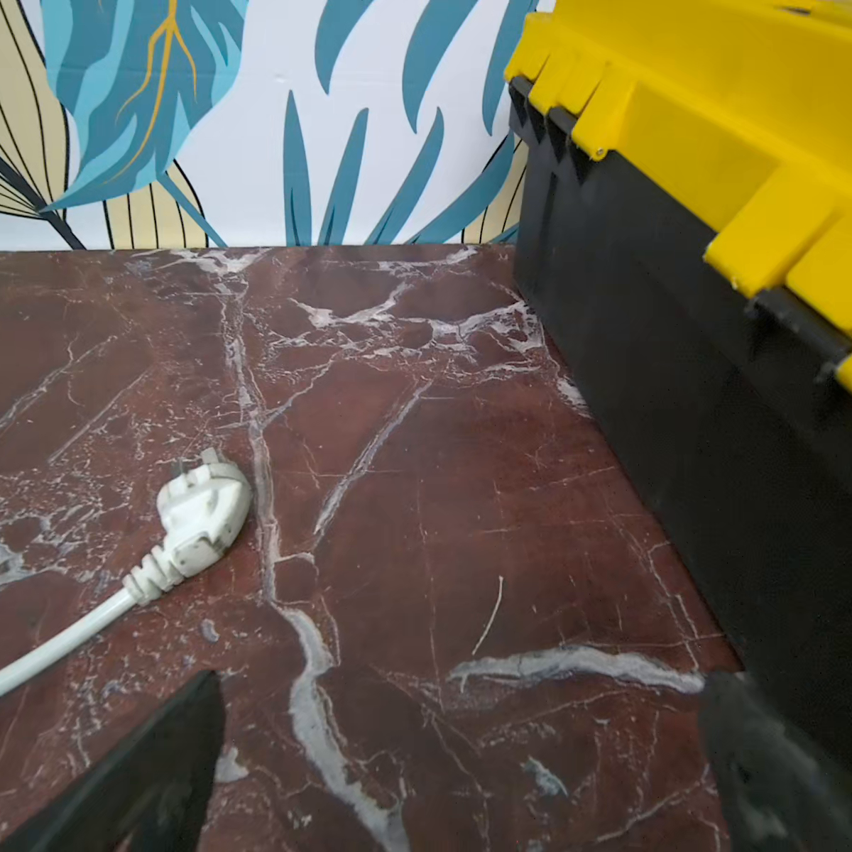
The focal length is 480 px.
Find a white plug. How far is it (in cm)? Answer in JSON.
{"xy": [208, 495], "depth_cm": 19.6}
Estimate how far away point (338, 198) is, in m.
0.410
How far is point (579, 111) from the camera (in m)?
0.214
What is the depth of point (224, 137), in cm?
36.7
